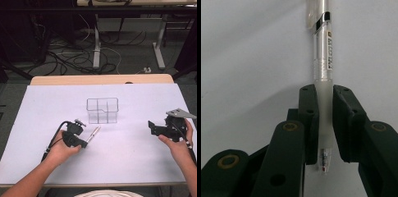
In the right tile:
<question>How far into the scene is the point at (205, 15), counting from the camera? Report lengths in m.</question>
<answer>0.110 m</answer>
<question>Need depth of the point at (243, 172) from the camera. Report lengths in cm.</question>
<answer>5.7 cm</answer>
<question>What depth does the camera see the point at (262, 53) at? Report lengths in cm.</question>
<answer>11.3 cm</answer>
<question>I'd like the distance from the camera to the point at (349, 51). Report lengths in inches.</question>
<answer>4.7 in</answer>
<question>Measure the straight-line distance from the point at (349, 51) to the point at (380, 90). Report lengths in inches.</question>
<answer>1.3 in</answer>
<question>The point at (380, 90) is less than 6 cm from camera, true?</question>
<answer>no</answer>
